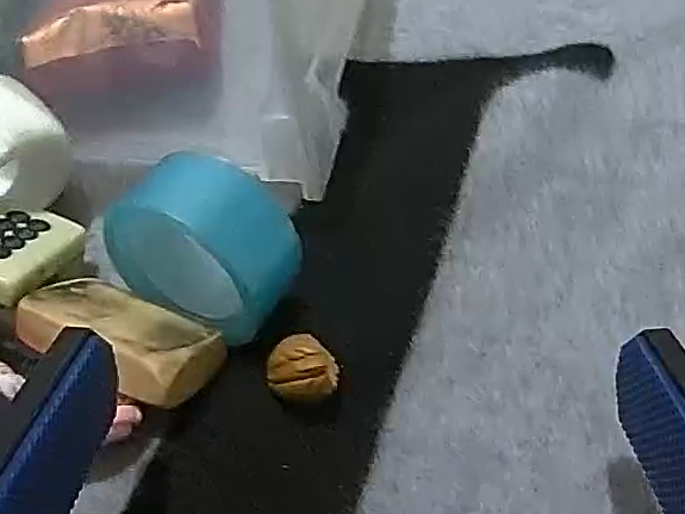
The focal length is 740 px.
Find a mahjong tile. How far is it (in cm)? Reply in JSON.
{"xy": [7, 247], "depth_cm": 14.9}
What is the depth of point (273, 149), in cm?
18.4
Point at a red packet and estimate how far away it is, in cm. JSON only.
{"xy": [126, 24], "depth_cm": 16.1}
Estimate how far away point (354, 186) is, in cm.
18.6
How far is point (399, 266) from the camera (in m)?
0.167
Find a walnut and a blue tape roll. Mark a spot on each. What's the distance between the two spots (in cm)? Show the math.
Walnut: pixel (304, 370), depth ≈ 13.3 cm
Blue tape roll: pixel (204, 247), depth ≈ 13.7 cm
Gap in the image plane ≈ 3.0 cm
Depth gap = 13.7 − 13.3 = 0.4 cm
Straight-line distance = √(gap in the image plane² + depth gap²) = √(3.0² + 0.4²) = 3.0 cm
